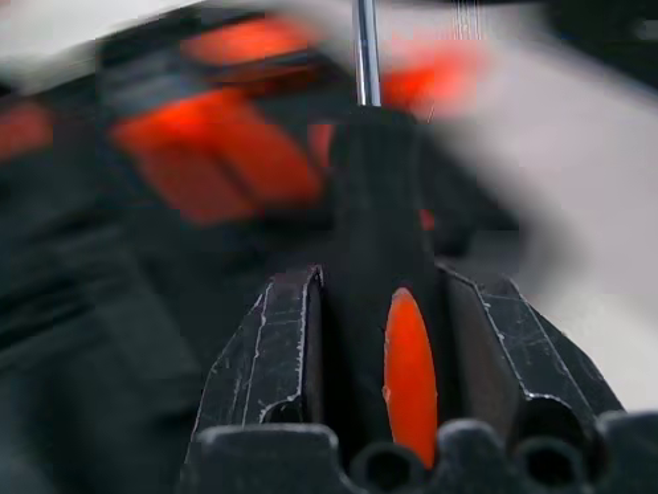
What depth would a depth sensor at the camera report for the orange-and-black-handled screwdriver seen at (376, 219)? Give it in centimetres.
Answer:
Estimated at 10.1 cm.
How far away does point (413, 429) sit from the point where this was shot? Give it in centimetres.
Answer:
7.3 cm or so.
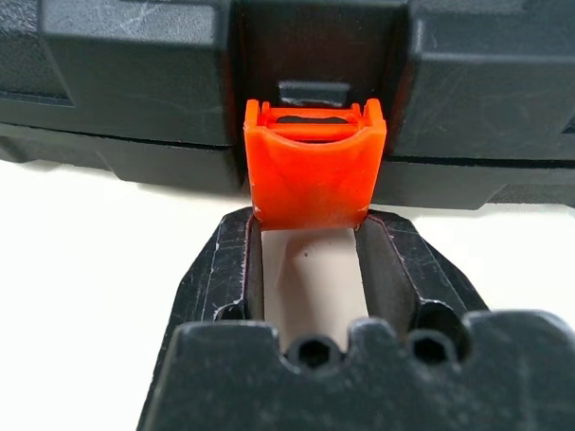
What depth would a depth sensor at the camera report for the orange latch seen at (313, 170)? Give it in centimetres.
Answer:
Estimated at 8.1 cm.
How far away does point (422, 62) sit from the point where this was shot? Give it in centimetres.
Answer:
6.8 cm or so.
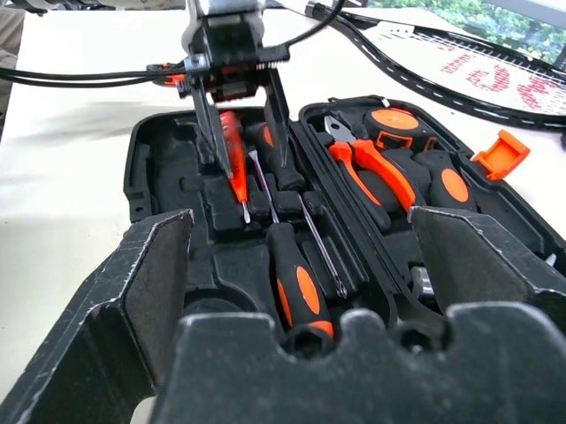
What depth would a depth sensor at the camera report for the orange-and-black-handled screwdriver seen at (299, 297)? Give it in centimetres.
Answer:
Estimated at 19.8 cm.
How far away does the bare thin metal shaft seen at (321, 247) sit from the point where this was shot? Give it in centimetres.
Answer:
23.2 cm or so.
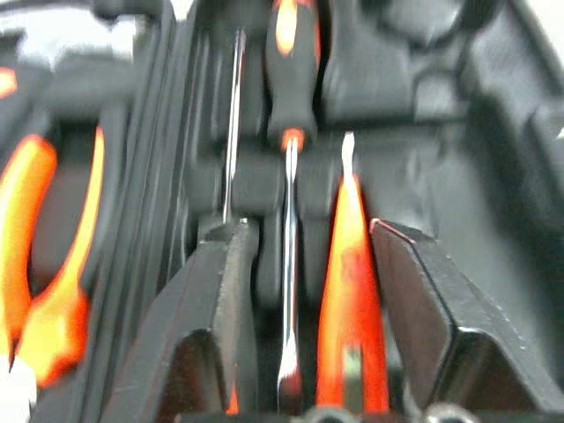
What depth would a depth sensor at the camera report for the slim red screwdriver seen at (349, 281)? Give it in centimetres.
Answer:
Estimated at 9.7 cm.
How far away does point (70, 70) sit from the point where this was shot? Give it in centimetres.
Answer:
16.7 cm or so.
